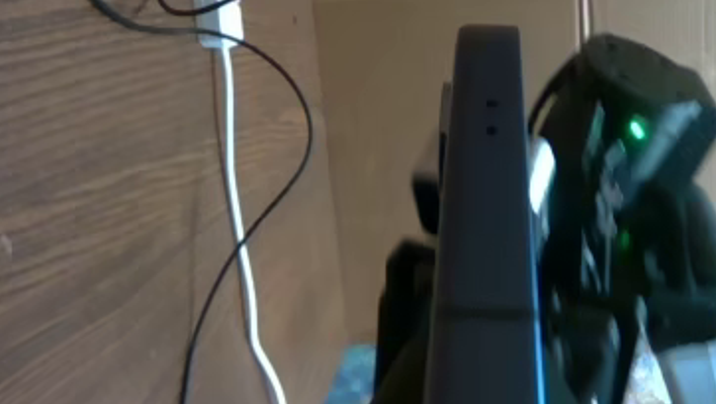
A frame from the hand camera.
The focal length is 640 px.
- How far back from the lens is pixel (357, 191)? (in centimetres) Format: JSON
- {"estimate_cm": 112.3}
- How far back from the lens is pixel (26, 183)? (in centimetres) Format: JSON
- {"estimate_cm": 39.1}
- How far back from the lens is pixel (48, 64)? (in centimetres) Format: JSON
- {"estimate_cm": 41.1}
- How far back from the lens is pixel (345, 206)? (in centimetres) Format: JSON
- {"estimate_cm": 113.3}
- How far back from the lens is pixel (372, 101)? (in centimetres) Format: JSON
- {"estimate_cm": 108.3}
